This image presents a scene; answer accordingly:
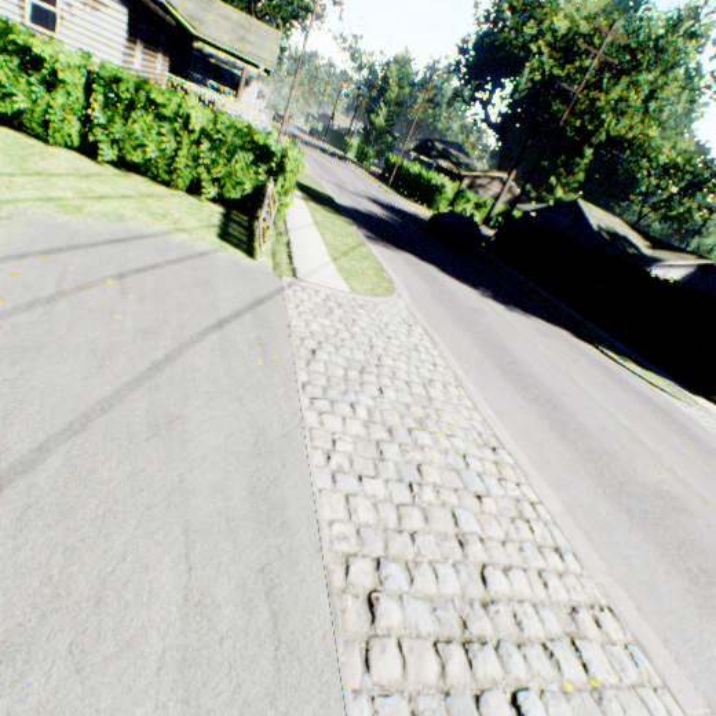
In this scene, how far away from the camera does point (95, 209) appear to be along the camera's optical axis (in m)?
8.72

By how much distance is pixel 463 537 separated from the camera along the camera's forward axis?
453 centimetres

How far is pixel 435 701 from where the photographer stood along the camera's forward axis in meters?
2.97

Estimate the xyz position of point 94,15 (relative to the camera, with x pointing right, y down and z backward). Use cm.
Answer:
(-945, -1213, -1622)

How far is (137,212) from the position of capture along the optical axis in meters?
9.56

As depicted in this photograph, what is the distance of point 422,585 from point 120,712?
2435 mm

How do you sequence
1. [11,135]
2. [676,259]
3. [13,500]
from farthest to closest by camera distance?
[676,259] → [11,135] → [13,500]

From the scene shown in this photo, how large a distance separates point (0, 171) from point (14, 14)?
40.0ft

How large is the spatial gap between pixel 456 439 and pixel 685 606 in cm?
319

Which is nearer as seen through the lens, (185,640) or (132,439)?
(185,640)

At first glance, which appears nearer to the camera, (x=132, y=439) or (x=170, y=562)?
(x=170, y=562)

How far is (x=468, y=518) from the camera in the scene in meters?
4.84

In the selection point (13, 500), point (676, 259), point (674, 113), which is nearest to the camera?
point (13, 500)

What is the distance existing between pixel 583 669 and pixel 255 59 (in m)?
30.3

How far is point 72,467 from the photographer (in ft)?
11.3

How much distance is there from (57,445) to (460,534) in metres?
3.91

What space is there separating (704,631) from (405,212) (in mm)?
31259

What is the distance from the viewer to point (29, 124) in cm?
1114

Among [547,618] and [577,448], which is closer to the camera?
[547,618]

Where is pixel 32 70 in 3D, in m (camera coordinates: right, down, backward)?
(-7.68, -6.70, -10.54)

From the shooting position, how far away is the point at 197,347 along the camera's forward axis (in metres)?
5.82

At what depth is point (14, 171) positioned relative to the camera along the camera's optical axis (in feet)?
28.8

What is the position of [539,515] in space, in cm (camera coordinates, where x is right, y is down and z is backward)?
(226, 200, -551)
